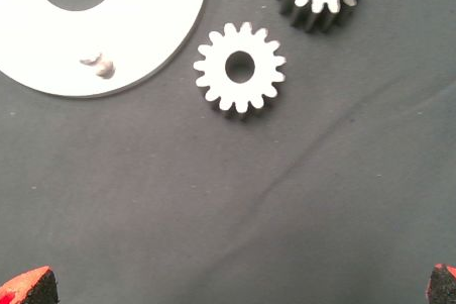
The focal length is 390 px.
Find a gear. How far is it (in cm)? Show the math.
Location: (242, 48)
Edge pixels: (239, 29), (239, 113)
Apparent size = 113 − 29 = 84 px
Real size ≈ 3.9 cm
Distance from the camera = focal length × real size / apparent size = 390 × 3.9 / 84 = 18.1 cm
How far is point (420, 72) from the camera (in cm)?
19.7
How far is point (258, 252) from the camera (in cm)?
20.4
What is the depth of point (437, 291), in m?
0.095
